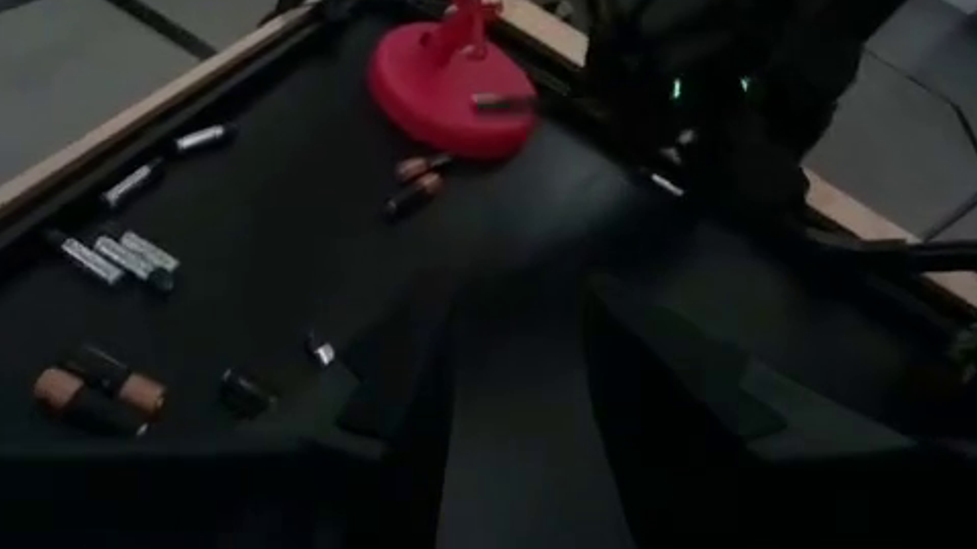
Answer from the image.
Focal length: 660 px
Moving right, would the silver battery at (129,239) be retreating from the gripper? Answer in JSON.

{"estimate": false}

Are the gripper's fingertips right or left of the dark copper-ended battery at (107,374) from this viewpoint? Answer in JSON.

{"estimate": "right"}

Picture-wise, does getting the silver battery at (129,239) to the dark copper-ended battery at (107,374) require moving it down or up? Answer in JSON.

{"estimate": "down"}

